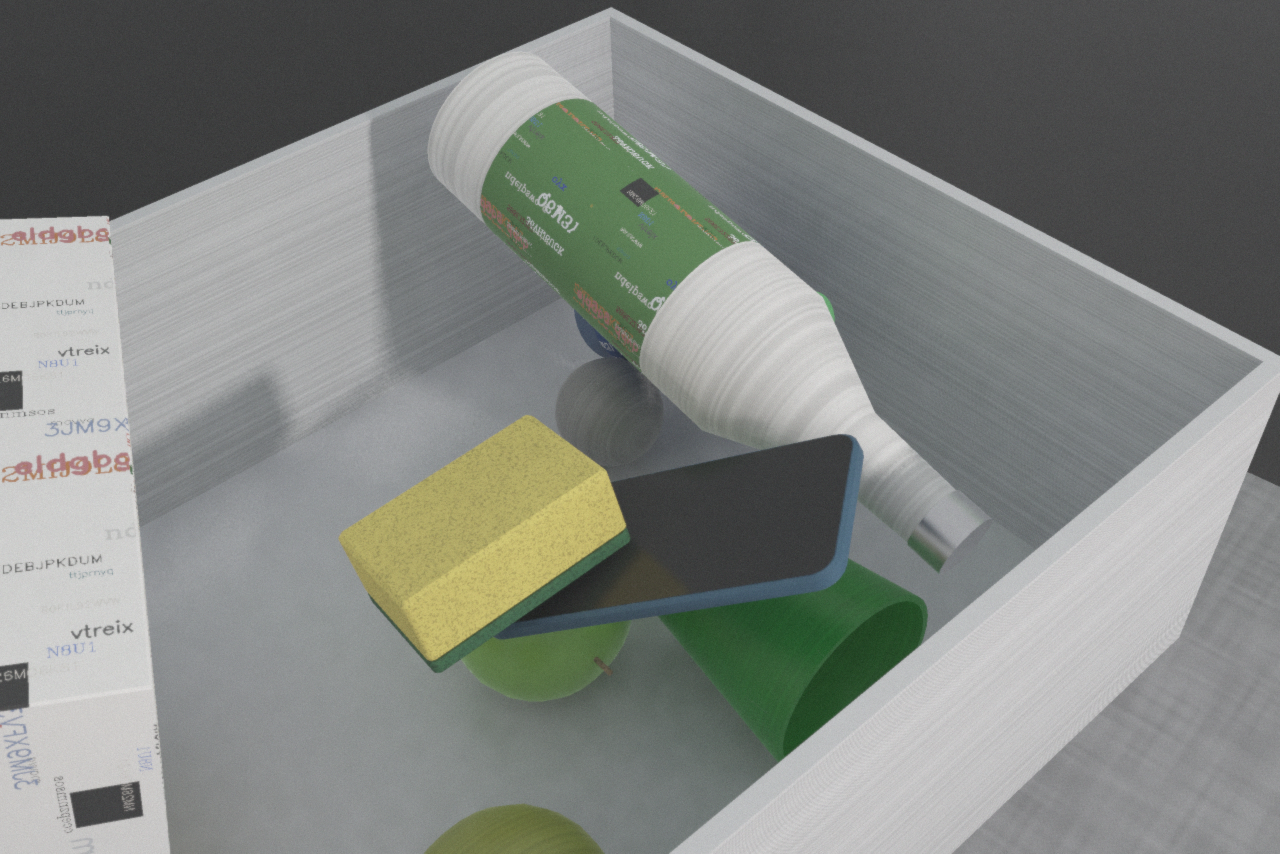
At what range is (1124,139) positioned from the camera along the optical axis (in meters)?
2.120

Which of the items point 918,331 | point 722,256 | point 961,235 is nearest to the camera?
point 722,256

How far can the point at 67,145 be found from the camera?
2185mm

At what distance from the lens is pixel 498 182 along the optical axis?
0.600 m

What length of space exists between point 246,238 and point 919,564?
0.361 meters

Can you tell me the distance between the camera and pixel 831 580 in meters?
0.464

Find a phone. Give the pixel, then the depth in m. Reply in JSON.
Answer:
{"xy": [718, 537], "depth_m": 0.501}

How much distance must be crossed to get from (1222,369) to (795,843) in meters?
0.261

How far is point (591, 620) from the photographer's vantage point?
50.7cm

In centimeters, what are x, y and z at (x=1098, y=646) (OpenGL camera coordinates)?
(18.3, -8.8, -54.0)

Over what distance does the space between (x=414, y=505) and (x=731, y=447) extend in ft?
0.817

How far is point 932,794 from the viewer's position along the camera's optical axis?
49.1cm

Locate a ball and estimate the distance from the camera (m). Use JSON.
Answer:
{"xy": [609, 411], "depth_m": 0.677}

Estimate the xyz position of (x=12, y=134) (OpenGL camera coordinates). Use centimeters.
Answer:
(-102.8, 47.9, -221.4)

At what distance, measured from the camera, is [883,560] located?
665 mm

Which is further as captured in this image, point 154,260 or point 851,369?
point 154,260

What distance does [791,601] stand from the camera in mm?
540

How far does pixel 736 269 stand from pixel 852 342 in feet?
0.540

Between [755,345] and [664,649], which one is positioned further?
[664,649]
